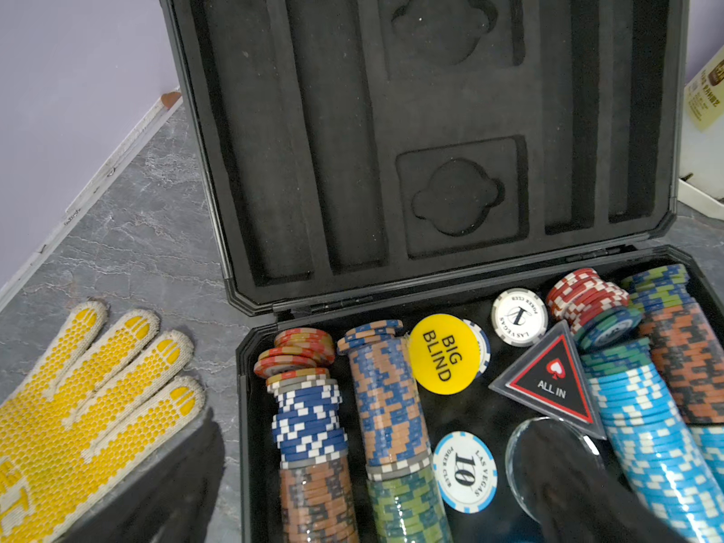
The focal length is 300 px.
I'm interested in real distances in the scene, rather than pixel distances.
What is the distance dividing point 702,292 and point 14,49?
1.887ft

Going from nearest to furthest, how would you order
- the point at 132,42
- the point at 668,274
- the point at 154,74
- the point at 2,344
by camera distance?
the point at 668,274 < the point at 2,344 < the point at 132,42 < the point at 154,74

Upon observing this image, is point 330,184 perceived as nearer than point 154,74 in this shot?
Yes

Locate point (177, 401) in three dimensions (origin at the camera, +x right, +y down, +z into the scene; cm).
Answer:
(-13.2, 8.7, 21.9)

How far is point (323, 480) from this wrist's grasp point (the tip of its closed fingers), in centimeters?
9.1

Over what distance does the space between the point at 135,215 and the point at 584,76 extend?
15.10 inches

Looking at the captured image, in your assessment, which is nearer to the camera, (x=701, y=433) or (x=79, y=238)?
(x=701, y=433)

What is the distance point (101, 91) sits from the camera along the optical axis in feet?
1.076

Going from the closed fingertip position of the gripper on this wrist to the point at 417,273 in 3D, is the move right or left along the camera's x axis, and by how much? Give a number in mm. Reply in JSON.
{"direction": "right", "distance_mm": 38}

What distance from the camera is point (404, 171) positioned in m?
0.203

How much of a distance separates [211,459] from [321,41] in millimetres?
211

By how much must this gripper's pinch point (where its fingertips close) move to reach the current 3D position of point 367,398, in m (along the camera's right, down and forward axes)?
(0.003, 0.021, 0.084)

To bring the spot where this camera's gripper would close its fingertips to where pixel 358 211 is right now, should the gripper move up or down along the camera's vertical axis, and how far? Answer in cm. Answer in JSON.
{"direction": "up", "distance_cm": 8.9}

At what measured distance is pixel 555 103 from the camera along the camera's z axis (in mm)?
215

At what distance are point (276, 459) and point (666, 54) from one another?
1.185 ft

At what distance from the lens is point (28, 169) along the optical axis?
29.4 centimetres

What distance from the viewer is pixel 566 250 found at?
8.72 inches

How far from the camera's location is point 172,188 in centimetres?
29.8

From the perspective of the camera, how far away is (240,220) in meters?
0.195

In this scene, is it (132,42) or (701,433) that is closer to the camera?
(701,433)

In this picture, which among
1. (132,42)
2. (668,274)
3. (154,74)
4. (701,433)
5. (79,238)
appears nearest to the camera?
(701,433)

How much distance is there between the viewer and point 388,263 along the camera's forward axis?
8.20 inches

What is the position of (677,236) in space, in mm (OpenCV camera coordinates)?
(302, -31, 288)

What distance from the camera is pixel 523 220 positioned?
0.219m

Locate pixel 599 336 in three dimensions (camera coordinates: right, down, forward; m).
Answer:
(0.155, 0.040, 0.197)

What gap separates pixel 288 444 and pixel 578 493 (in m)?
0.140

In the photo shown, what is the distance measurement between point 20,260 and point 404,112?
1.311 feet
